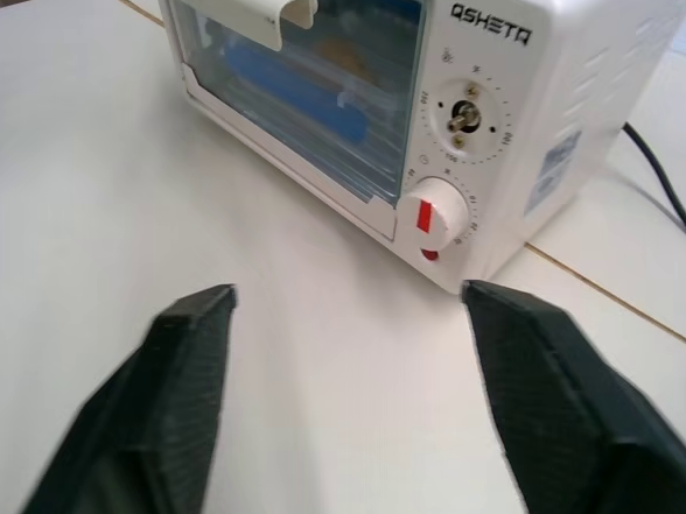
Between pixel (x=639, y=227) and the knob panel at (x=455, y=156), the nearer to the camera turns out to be the knob panel at (x=455, y=156).
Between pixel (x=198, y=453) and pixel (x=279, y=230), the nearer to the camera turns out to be pixel (x=198, y=453).
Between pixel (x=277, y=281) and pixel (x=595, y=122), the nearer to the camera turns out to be pixel (x=595, y=122).
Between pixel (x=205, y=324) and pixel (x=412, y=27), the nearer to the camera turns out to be pixel (x=205, y=324).
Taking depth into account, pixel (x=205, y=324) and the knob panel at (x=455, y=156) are 0.17 m apart.
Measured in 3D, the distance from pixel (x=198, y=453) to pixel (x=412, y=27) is 0.20 m.
